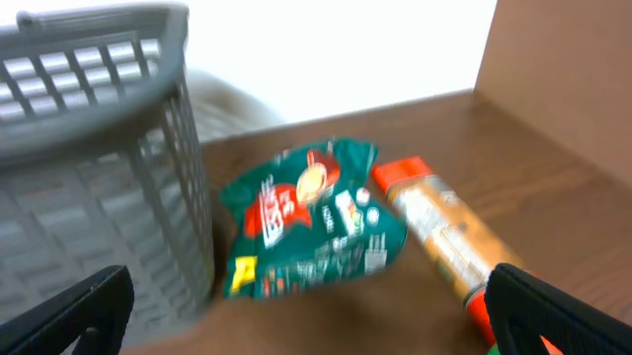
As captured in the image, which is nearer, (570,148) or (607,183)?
(607,183)

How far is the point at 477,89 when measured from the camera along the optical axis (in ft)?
2.414

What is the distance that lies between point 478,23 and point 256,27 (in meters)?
0.455

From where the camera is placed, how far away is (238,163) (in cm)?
58.9

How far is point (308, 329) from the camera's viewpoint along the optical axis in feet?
1.120

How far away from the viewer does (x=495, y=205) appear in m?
0.460

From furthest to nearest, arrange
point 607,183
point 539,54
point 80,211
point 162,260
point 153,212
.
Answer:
1. point 539,54
2. point 607,183
3. point 162,260
4. point 153,212
5. point 80,211

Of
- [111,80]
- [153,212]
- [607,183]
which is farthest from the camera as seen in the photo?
[607,183]

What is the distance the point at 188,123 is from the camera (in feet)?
1.056

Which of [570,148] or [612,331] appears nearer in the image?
[612,331]

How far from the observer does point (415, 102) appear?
717mm

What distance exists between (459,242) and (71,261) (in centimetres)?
37.3

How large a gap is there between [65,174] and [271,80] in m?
0.483

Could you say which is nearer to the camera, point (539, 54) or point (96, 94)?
point (96, 94)

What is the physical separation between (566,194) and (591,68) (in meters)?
0.203

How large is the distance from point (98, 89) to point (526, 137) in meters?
0.687

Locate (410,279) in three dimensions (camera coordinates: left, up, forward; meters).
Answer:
(-0.115, -0.123, 0.379)

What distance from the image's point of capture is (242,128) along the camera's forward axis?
26.17 inches

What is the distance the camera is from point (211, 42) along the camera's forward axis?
55.6 centimetres

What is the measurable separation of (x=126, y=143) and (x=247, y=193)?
289 mm

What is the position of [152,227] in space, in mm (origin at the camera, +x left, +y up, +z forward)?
(116, -37, 231)

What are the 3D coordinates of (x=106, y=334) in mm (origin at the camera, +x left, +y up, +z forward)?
(56, -43, 86)

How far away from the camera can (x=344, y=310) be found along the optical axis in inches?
14.01
